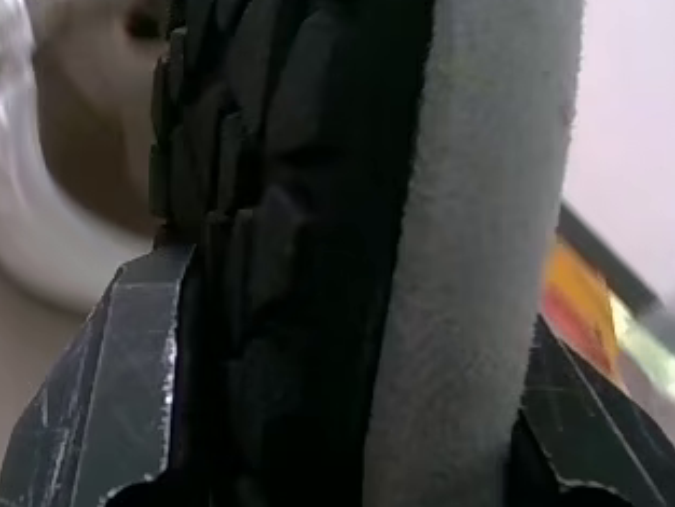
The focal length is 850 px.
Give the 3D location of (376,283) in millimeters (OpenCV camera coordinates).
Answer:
(3, 2, 64)

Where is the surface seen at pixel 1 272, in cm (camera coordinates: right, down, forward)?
(-11.6, 0.7, 28.3)

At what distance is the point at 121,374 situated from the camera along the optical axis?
0.226 feet

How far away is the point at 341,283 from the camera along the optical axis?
0.211 feet

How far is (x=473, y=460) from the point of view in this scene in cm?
6.7

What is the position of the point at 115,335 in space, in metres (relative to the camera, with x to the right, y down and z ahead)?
(-0.019, 0.007, 0.073)

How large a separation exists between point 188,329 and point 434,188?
0.084 feet

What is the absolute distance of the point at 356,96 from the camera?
6.5cm

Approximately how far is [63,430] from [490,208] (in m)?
0.04

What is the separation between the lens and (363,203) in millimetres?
64

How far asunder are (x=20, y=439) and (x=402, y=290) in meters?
0.03

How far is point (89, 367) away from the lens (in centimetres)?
7.1

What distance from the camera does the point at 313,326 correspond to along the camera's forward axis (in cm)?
6.4

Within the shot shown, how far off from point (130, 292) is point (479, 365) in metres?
0.03

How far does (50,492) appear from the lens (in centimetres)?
6.0

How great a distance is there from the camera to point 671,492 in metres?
0.07
